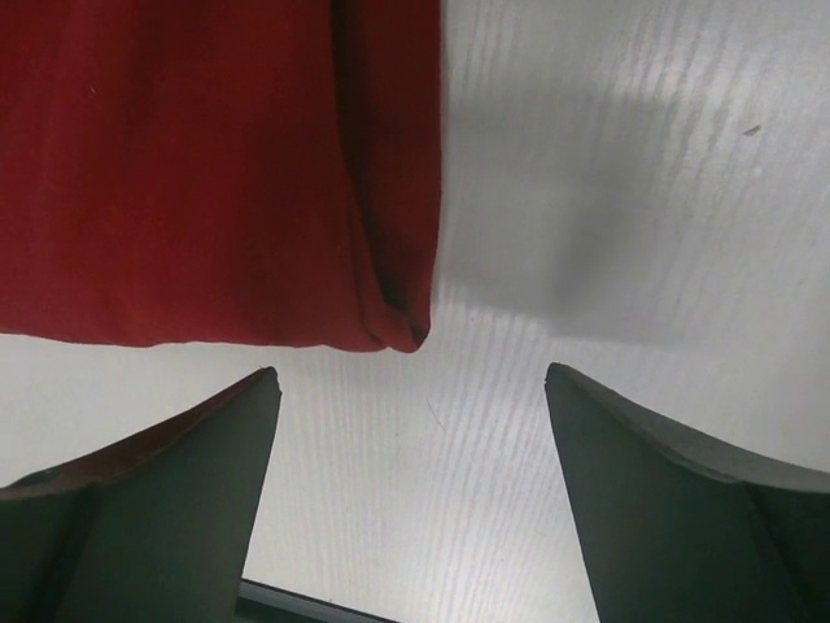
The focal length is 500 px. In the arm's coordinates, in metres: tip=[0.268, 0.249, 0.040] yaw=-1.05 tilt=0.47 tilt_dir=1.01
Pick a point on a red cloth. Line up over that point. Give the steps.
Red cloth: at (221, 165)
Spot straight below the gripper: (425, 343)
Error right in the picture ≈ -0.056 m
Error up in the picture ≈ 0.057 m
Picture right, in the arm's axes = (cos(yaw), sin(yaw)) = (cos(-1.05), sin(-1.05)) = (0.498, -0.867)
Picture up, in the arm's axes = (-sin(yaw), cos(yaw)) = (0.867, 0.498)
Move = error right × picture right + error up × picture up = -0.056 × (0.498, -0.867) + 0.057 × (0.867, 0.498) = (0.022, 0.077) m
Goal = tip + move = (0.268, 0.249) + (0.022, 0.077) = (0.290, 0.326) m
Length of the move = √(0.022² + 0.077²) = 0.080 m
Lined up before moving (within 0.02 m)? 0.080 ≥ 0.02, so no
